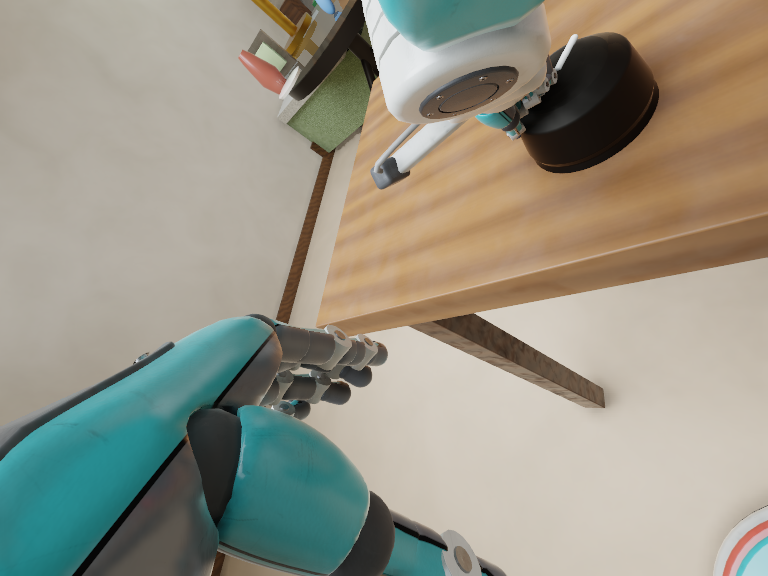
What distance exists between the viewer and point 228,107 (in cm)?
256.7

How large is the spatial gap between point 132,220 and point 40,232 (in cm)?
39.1

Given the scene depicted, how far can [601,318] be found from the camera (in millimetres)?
990

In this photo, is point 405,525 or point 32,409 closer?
point 405,525

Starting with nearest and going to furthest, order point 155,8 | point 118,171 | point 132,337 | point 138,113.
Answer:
point 132,337 < point 118,171 < point 138,113 < point 155,8

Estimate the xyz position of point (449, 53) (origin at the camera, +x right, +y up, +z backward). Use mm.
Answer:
(19, 68, -102)

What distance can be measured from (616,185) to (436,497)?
1.182 meters

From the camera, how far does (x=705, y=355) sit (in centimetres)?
79.8

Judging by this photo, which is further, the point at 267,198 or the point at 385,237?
the point at 267,198

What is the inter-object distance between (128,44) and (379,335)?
2.398 metres

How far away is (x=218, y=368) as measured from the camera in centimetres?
6.2

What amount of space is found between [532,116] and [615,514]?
948mm

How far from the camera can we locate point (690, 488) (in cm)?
73.5

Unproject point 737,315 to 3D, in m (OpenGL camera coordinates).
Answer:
(0.787, -0.061, -0.784)

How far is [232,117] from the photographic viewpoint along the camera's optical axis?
257.2 cm

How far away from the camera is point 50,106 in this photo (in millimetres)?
1860

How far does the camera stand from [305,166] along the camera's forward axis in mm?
2933

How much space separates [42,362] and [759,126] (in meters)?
2.341

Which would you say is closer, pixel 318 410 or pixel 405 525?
pixel 405 525

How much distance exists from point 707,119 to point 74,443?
31.2 cm

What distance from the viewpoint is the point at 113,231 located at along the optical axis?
193.1cm

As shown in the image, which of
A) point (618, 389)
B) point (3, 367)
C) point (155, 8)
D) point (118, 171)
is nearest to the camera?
point (618, 389)

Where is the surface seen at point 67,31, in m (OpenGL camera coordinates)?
(-1.784, 1.446, -1.985)
